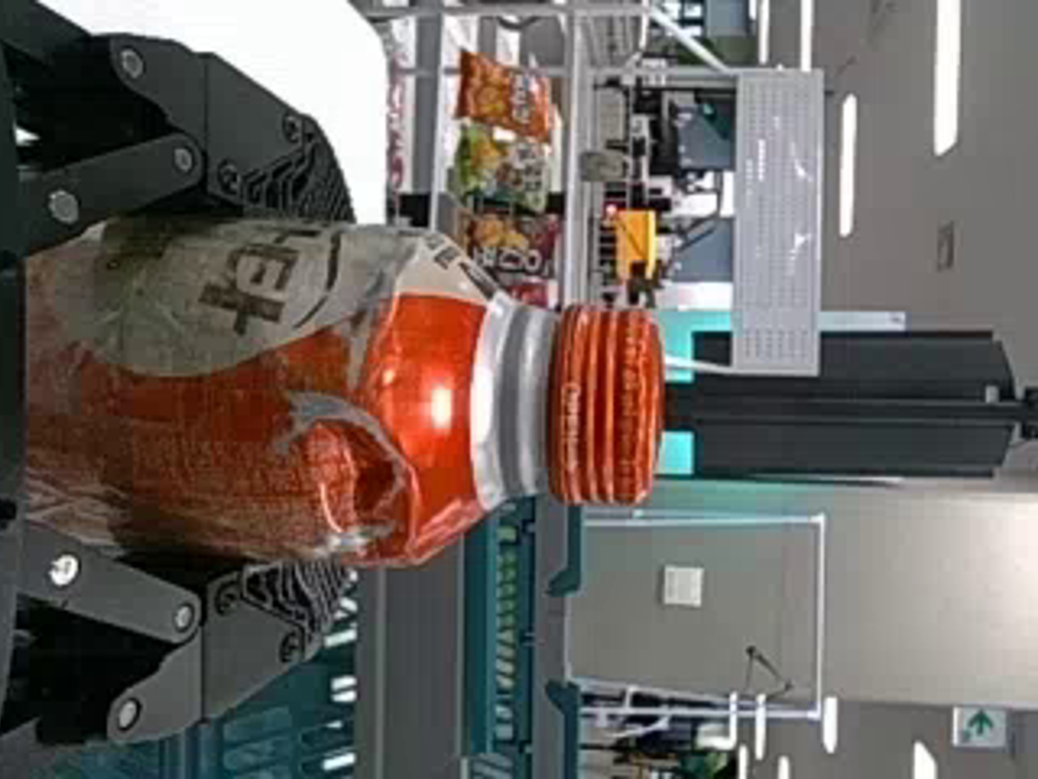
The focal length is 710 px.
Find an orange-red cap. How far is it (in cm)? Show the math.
Pixel: (604, 404)
Endpoints: (606, 306), (606, 504)
Span in pixels = 504 − 306 = 198 px
Physical span ≈ 3.7 cm
Distance from the camera = focal length × physical span / span in pixels = 710 × 3.7 / 198 = 13.3 cm
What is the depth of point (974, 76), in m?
3.913
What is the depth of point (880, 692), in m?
2.262
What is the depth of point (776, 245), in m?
1.577
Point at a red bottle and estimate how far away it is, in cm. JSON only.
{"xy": [397, 381], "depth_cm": 11.2}
